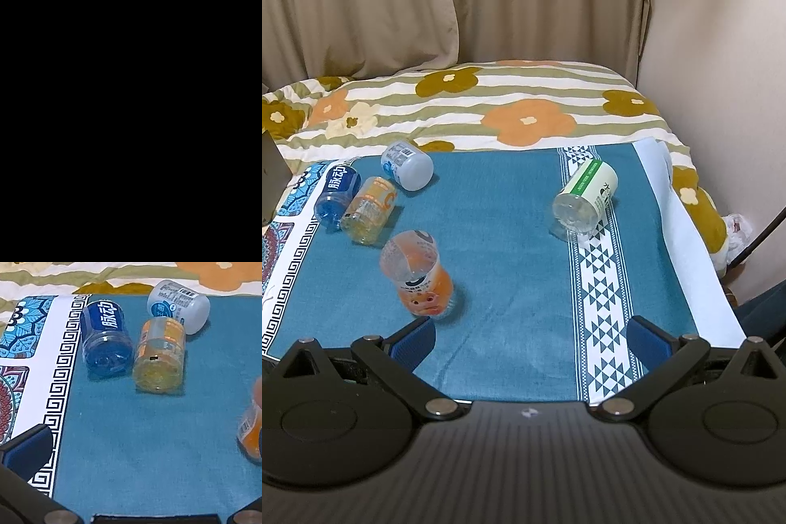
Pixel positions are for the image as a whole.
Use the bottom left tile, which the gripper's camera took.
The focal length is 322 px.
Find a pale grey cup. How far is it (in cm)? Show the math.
Position in the image: (179, 306)
Edge pixels: (151, 291), (206, 320)
Apparent span = √((206 - 151)² + (320 - 291)²) = 62 px
Physical span ≈ 9.0 cm
Depth = focal length · physical span / apparent span = 322 · 9.0 / 62 = 46.7 cm
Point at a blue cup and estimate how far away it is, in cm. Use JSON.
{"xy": [106, 336], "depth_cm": 37.6}
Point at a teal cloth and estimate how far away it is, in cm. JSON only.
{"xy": [153, 433], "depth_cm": 35.4}
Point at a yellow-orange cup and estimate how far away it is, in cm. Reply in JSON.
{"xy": [160, 356], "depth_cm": 36.0}
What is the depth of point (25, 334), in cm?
46.7
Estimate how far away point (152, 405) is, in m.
0.381
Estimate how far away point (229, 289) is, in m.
0.865
